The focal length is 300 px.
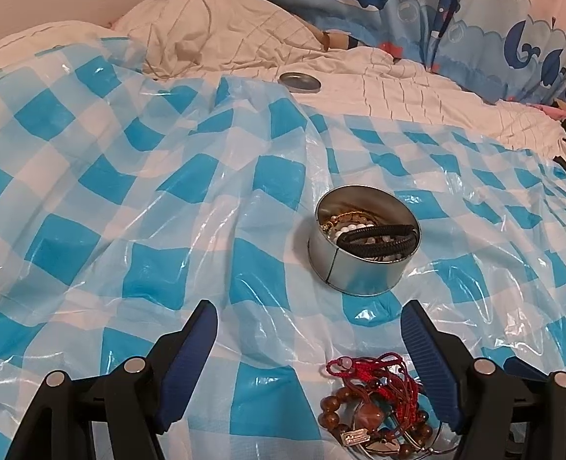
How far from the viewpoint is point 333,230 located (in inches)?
11.03

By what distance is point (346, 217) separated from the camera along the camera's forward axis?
29.1 centimetres

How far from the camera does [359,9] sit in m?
0.816

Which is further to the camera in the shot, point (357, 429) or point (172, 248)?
point (172, 248)

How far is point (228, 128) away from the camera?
0.337 m

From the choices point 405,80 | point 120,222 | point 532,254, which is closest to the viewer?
point 120,222

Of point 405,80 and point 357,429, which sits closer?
point 357,429

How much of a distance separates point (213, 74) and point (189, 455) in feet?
2.301

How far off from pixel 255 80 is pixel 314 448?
1.375 feet

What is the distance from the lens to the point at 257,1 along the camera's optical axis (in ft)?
2.630

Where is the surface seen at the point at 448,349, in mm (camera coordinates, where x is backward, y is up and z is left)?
(-77, -37, -50)

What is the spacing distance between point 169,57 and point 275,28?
420 mm

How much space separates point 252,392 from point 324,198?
174 mm

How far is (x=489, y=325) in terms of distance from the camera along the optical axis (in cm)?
23.0

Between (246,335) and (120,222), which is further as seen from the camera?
(120,222)

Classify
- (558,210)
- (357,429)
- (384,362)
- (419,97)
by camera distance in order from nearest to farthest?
1. (357,429)
2. (384,362)
3. (558,210)
4. (419,97)

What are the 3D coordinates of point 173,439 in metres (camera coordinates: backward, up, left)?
(-0.135, -0.120, 0.065)

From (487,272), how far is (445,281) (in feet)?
0.187

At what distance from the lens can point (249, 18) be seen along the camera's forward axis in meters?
0.784

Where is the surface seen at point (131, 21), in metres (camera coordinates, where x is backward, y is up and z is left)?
(-0.539, 0.504, 0.383)

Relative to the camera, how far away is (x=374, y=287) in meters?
0.249

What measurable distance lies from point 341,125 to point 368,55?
0.519 metres

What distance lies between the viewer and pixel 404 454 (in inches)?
5.55
